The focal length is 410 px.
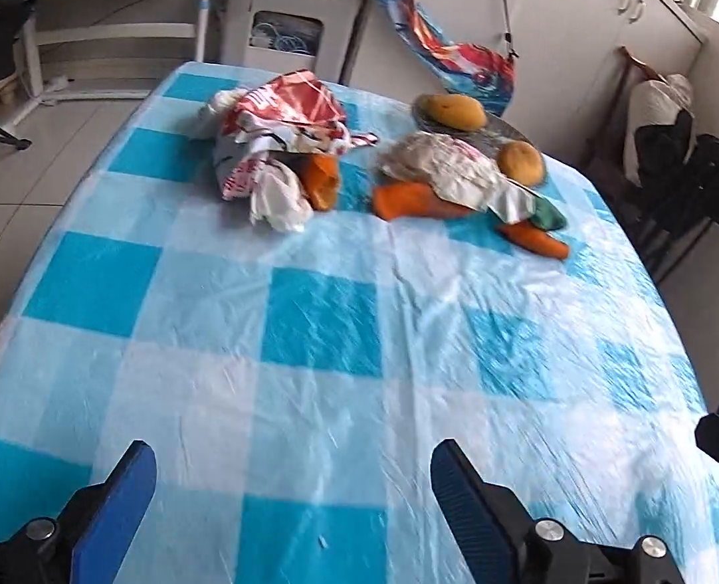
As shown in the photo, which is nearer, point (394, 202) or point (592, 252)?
point (394, 202)

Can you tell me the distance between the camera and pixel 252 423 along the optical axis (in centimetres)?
14.4

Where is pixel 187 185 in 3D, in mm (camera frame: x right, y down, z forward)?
(-98, -65, 219)

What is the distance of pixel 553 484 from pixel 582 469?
2.6cm

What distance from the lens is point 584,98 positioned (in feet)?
3.828

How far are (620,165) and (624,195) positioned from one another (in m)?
0.134

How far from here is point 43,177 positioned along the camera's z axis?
2.508 ft

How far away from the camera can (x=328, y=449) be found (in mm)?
148

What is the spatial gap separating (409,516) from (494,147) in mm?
349

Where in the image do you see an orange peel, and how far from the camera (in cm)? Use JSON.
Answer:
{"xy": [321, 178], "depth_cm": 23.4}

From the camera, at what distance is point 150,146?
0.233m

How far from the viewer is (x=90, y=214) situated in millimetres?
182

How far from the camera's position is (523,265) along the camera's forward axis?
0.276m

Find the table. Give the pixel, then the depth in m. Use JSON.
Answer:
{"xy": [328, 410], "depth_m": 0.159}

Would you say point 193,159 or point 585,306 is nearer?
point 193,159

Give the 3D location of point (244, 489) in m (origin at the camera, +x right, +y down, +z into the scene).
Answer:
(-0.039, 0.069, 0.127)

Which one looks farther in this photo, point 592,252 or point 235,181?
point 592,252

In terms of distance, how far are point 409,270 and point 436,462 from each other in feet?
0.442

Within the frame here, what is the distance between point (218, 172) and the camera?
0.212 meters
